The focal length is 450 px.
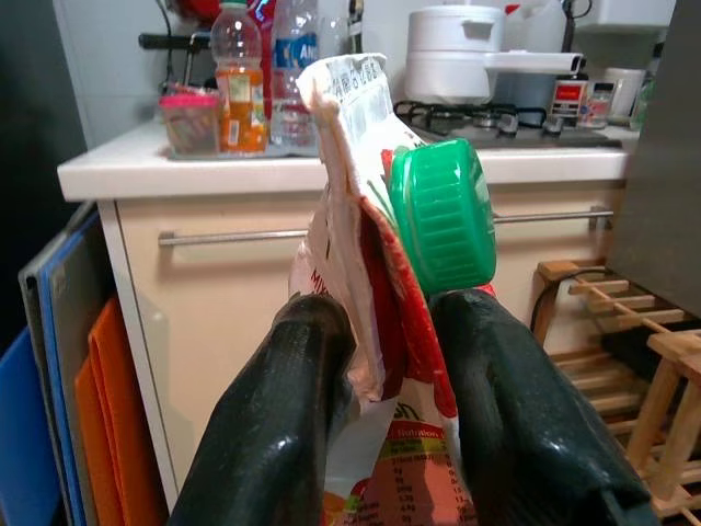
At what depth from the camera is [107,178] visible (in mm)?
472

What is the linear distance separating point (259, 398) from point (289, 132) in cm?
56.9

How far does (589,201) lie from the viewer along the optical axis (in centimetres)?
64.9

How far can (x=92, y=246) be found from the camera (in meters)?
0.518

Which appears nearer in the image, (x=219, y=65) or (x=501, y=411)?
(x=501, y=411)

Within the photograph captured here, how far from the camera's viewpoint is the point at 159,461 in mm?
636

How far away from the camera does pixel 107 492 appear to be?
0.560m

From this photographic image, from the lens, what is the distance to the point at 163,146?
0.589 meters

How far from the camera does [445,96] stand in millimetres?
837

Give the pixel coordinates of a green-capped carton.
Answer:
[372,264]

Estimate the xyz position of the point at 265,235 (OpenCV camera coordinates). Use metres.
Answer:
(-0.108, -0.033, 0.538)

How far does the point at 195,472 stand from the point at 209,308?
0.536 m

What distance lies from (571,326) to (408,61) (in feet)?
1.883

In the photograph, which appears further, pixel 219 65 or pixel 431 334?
pixel 219 65

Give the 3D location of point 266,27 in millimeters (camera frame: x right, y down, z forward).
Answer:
(-111, -294, 554)

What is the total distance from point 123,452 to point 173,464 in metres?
0.095

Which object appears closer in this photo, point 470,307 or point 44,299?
point 470,307

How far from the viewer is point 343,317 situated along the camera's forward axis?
0.079 meters
